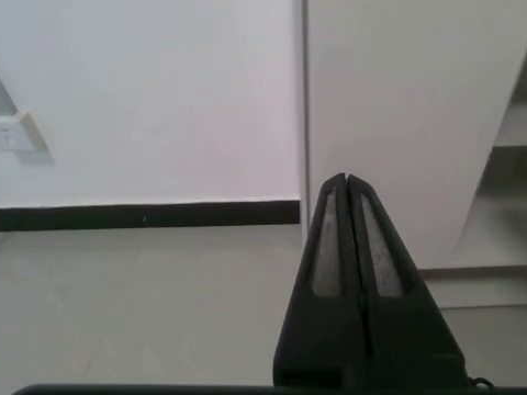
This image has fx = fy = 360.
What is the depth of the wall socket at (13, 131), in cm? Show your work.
True size ≈ 7.6 cm
Opposite edges: (10, 115), (17, 151)
Size in pixels = √((17 − 10)² + (151 − 115)²) = 37 px
Depth = focal length × true size ÷ size in pixels = 360 × 7.6 ÷ 37 = 73.9 cm
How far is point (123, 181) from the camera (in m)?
0.841
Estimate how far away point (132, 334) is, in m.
0.717
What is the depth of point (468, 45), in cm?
41.7
